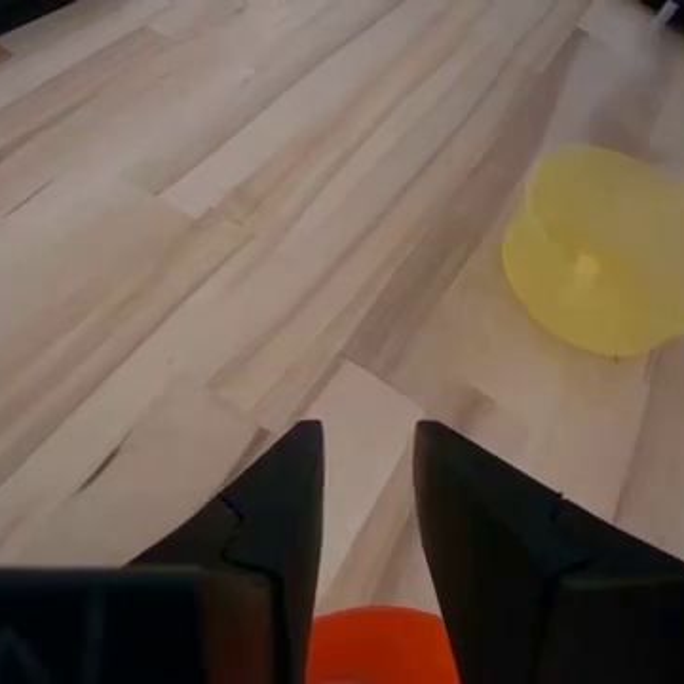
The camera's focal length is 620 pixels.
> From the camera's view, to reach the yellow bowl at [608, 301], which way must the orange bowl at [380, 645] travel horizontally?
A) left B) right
B)
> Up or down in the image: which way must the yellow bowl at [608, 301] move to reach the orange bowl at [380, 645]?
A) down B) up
A)
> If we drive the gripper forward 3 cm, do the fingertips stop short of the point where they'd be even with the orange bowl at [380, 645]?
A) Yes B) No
A)
